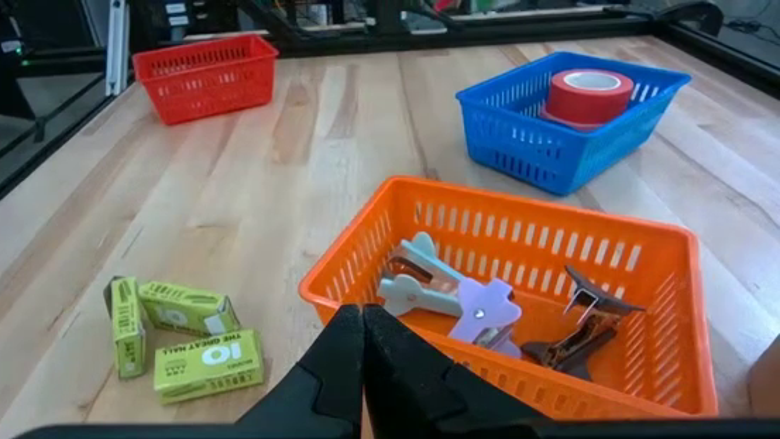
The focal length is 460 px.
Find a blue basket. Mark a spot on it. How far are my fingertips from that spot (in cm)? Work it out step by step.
Where the fingertips would meet: at (372, 331), depth ≈ 10.9 cm
Blue basket: at (540, 134), depth ≈ 32.4 cm
Forward = object depth - fingertip depth = 32.4 - 10.9 = 21.5 cm
Right of the fingertips ≈ 14.0 cm
Down from the fingertips ≈ -10.2 cm
Distance = √(forward² + right² + down²) = √(21.5² + 14.0² + (-10.2)²) = 27.6 cm
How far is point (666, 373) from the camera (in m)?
0.176
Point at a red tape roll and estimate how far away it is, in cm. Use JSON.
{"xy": [590, 96], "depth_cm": 36.0}
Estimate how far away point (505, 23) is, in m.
0.663
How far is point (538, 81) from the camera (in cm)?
41.5
